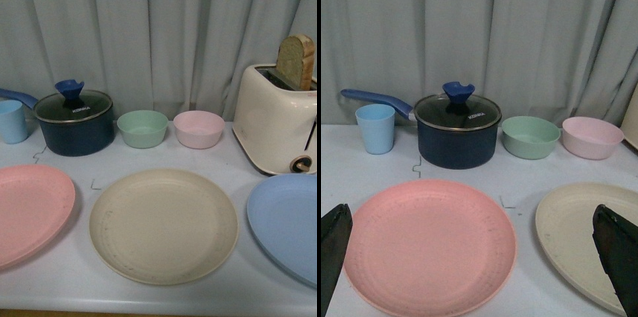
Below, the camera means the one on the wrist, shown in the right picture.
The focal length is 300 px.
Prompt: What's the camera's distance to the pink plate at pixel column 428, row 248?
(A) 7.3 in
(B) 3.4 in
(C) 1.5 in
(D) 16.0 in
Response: (D)

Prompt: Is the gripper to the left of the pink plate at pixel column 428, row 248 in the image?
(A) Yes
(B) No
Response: (B)

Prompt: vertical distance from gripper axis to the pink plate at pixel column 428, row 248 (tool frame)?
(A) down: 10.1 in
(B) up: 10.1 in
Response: (A)

